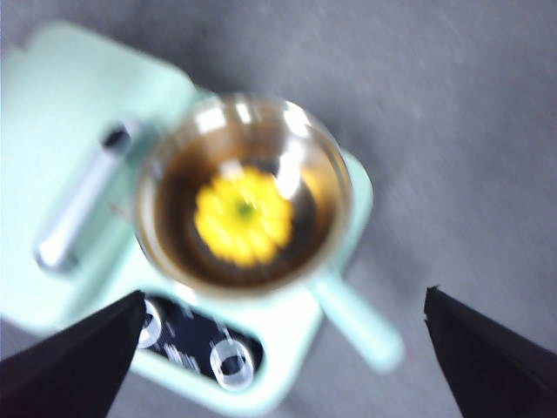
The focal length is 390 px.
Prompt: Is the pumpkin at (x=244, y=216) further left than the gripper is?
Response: yes

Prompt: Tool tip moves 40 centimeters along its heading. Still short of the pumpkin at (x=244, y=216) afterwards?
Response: no

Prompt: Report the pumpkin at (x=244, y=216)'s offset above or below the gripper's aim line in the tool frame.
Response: down by 4.4 centimeters

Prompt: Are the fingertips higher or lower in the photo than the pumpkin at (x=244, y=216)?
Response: lower

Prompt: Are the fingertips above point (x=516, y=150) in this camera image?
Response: no

